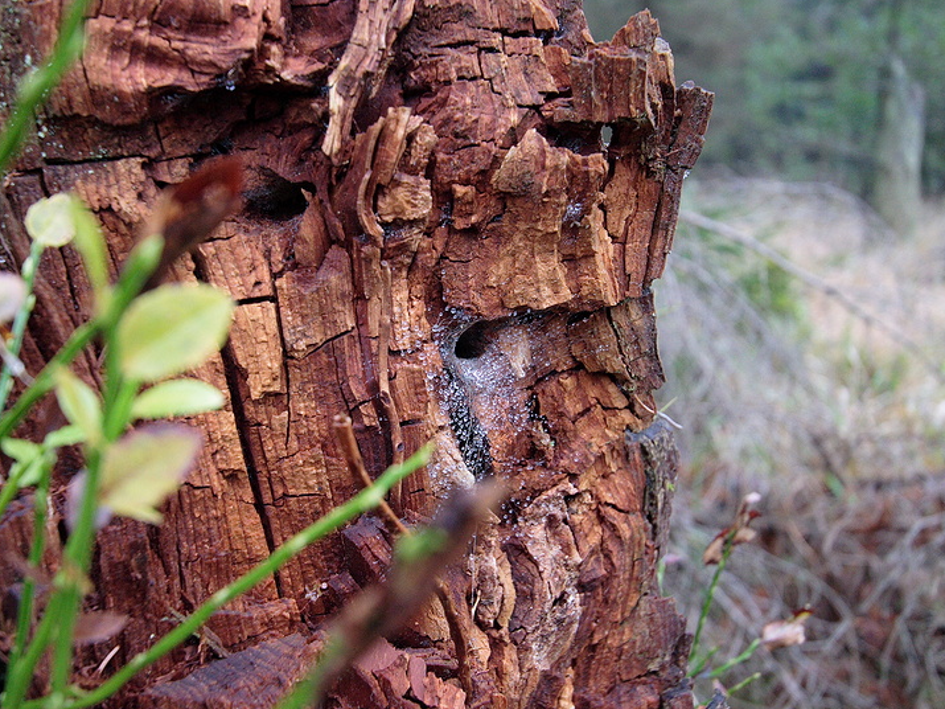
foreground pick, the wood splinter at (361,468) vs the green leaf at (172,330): The green leaf.
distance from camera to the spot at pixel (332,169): 33.5 cm.
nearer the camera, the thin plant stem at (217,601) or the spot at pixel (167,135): The thin plant stem at (217,601).
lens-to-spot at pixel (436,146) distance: 34.2 cm.
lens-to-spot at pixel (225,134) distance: 33.8 cm.
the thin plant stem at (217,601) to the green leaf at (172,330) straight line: 5.5 cm.
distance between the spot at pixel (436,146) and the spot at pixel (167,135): 9.1 cm.
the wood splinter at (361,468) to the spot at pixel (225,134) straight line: 14.4 cm.
